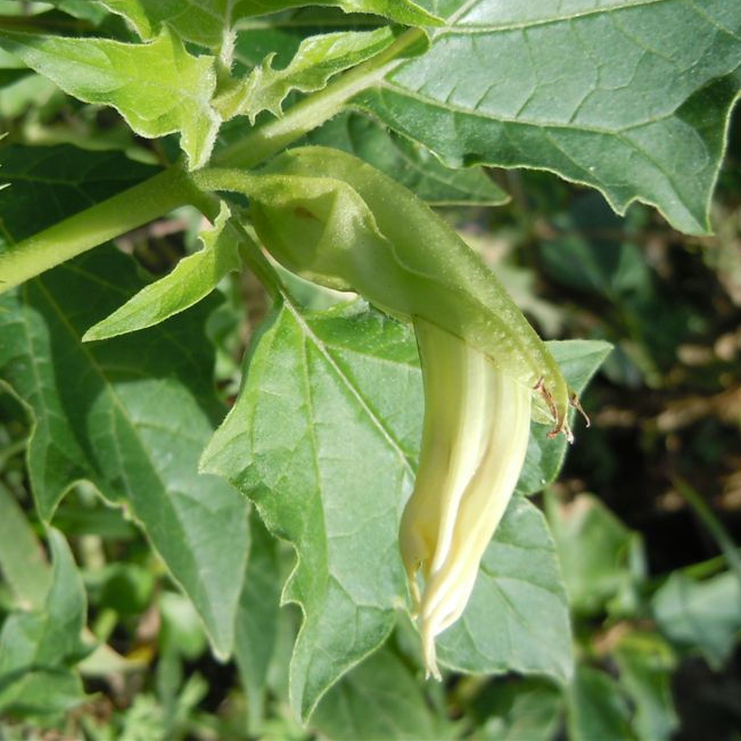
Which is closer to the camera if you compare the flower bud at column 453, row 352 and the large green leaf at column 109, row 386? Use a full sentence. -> Out of the flower bud at column 453, row 352 and the large green leaf at column 109, row 386, closest to the camera is the flower bud.
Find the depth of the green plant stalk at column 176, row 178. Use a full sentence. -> The green plant stalk at column 176, row 178 has a depth from the camera of 24.6 cm.
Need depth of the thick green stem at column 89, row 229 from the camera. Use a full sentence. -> The depth at the thick green stem at column 89, row 229 is 24.5 cm.
